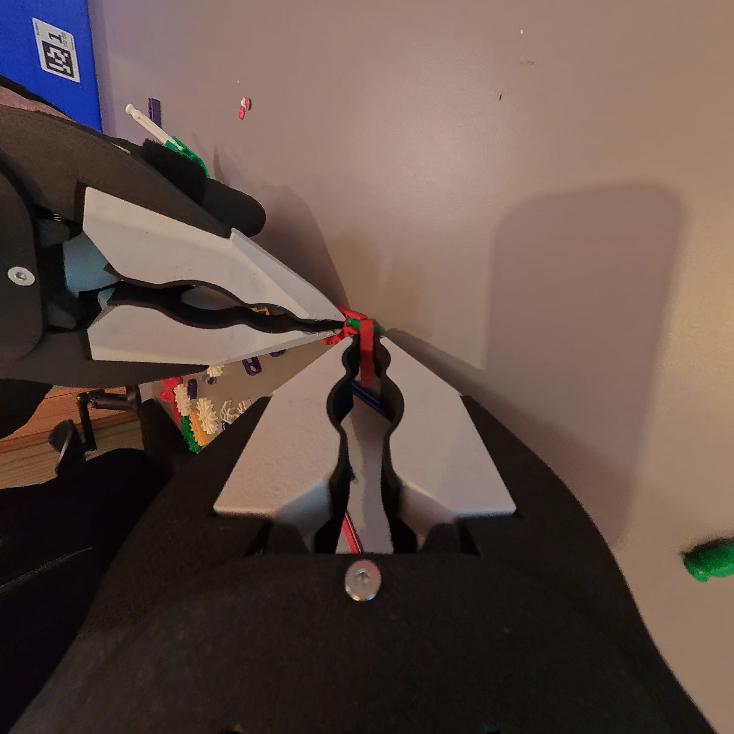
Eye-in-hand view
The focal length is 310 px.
Where along the depth axis is the point at (286, 77), counting from the camera? Round it.
0.16 m
How far away does the red connector at (367, 355) sit from the point where this was shot? Round it.
0.14 m
depth from camera for the point at (284, 199)
Round it.
0.18 m
Could you check if the point at (721, 686) is closer to the camera than 0.04 m? True or false?
False
Determine whether the point at (310, 375) is positioned at a distance of less than 0.2 m from the camera. True or false?
True
